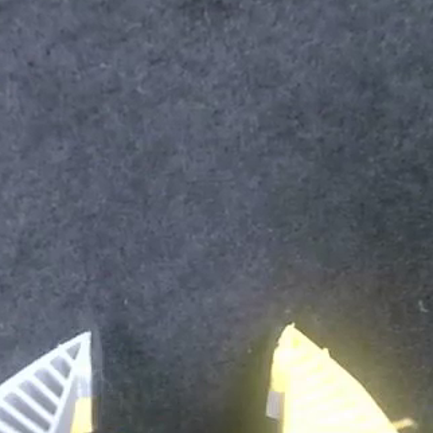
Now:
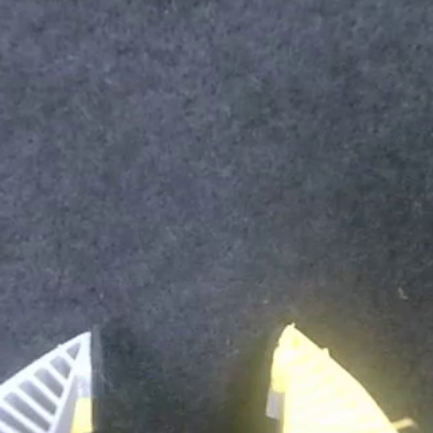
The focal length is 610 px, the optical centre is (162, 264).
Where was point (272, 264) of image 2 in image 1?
[295, 274]
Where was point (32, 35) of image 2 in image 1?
[67, 43]
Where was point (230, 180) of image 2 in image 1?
[256, 191]
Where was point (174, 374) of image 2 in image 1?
[195, 381]
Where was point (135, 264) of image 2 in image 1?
[160, 271]
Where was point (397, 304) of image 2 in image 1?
[417, 317]
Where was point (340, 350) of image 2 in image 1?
[360, 361]
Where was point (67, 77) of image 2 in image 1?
[100, 85]
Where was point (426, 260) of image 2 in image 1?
out of view
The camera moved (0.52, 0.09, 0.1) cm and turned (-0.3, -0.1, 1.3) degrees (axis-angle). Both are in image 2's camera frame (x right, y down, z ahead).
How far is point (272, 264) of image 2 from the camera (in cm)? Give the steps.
In image 1: (295, 274)
Lens distortion: small
Corrected for the turn = (295, 274) rotated by (0.3, 0.1, -1.3) degrees = (296, 268)
Parallax in x = 296 - 272 = 24 px
Pixels from centre = 296 - 162 = 134 px
Depth = (focal length × move right - pixels from centre × move ahead) / parallax = (610 × 0.52 - 134 × 0.1) / 24 = (317.2 - 13.4) / 24 = 303.8 / 24 = 12.7 cm
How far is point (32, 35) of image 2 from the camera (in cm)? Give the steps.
In image 1: (67, 43)
Lens distortion: small
Corrected for the turn = (67, 43) rotated by (0.3, 0.1, -1.3) degrees = (63, 42)
Parallax in x = 63 - 32 = 31 px
Pixels from centre = 63 - 162 = -99 px
Depth = (focal length × move right - pixels from centre × move ahead) / parallax = (610 × 0.52 - (-99) × 0.1) / 31 = (317.2 - (-9.9)) / 31 = 327.1 / 31 = 10.6 cm
